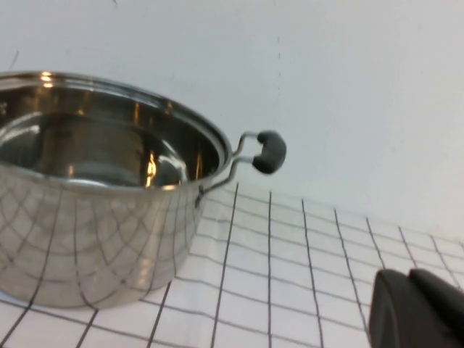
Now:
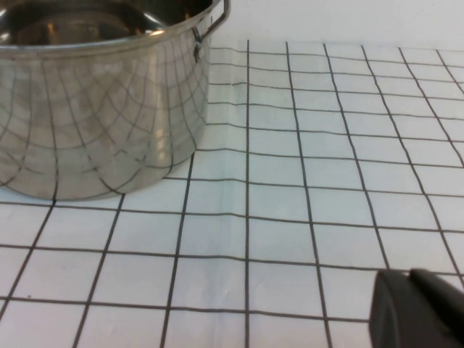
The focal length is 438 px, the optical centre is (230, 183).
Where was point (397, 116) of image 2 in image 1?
[358, 281]
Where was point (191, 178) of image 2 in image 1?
[164, 305]
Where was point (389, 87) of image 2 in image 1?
[354, 252]
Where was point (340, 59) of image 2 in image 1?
[314, 217]
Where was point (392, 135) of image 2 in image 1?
[352, 299]
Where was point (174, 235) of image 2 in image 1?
out of view
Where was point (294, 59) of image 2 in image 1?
[275, 209]
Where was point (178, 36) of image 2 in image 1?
[187, 190]
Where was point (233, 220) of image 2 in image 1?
out of view
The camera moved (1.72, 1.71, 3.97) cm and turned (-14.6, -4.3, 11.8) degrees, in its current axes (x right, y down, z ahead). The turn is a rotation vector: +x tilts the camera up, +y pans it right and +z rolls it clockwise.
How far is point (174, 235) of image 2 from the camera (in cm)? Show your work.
In image 1: out of view, so can't triangulate
Depth by eye ≈ 31.2 cm
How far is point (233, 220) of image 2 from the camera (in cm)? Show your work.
In image 1: out of view, so can't triangulate
Depth by eye ≈ 32.6 cm
